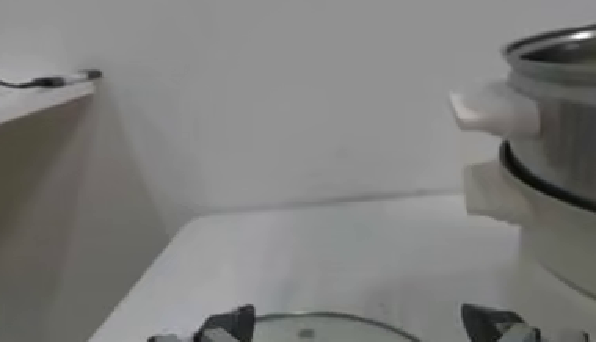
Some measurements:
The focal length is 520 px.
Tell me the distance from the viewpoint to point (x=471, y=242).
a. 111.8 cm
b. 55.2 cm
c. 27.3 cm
b
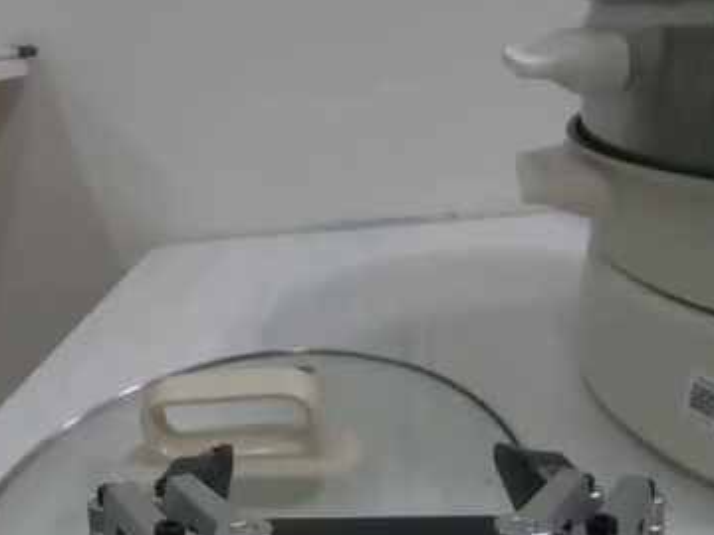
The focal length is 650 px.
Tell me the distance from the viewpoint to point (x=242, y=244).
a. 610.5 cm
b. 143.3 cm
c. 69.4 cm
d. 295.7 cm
c
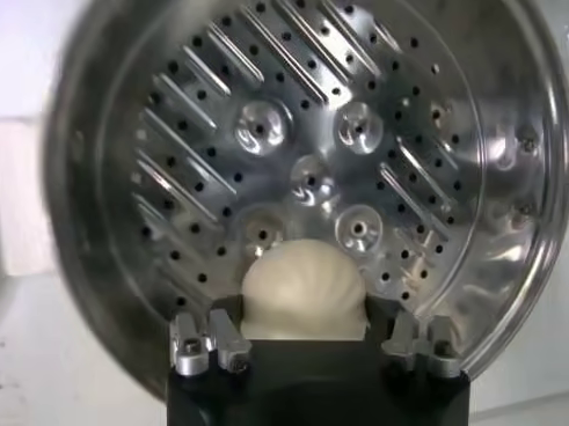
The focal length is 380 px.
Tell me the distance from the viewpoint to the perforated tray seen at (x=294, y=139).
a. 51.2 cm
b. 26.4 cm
b
